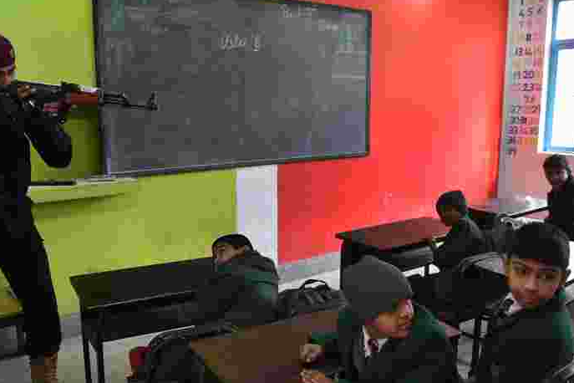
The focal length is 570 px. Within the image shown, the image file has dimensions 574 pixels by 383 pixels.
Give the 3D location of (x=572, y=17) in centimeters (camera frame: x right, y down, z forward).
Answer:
(313, -190, 637)

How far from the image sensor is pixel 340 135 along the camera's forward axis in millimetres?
4989

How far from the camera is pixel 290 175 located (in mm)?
4661

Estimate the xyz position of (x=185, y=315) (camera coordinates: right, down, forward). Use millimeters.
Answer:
(-412, 501, 2266)

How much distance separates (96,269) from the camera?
361cm

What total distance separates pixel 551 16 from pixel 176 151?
15.7 feet

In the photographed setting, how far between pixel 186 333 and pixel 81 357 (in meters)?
1.75

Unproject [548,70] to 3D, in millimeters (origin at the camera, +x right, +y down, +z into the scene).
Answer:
(2951, -1361, 6547)

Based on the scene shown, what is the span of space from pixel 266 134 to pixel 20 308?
7.48 feet

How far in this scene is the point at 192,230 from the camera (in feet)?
13.3

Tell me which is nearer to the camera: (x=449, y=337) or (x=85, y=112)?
(x=449, y=337)

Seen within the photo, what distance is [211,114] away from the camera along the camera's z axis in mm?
4057

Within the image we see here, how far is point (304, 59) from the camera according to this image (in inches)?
181

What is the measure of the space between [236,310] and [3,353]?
1.81m

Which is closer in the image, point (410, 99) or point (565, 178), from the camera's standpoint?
point (565, 178)

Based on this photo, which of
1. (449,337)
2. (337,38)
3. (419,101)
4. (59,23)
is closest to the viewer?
(449,337)

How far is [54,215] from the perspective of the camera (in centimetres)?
339

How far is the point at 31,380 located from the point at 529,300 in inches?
98.7

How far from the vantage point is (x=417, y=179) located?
5.83 metres

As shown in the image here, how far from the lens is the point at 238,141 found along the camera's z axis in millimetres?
4251

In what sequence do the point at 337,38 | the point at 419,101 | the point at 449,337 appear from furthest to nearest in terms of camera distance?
the point at 419,101 > the point at 337,38 > the point at 449,337

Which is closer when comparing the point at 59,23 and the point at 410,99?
the point at 59,23

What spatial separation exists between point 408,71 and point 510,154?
2.08 metres
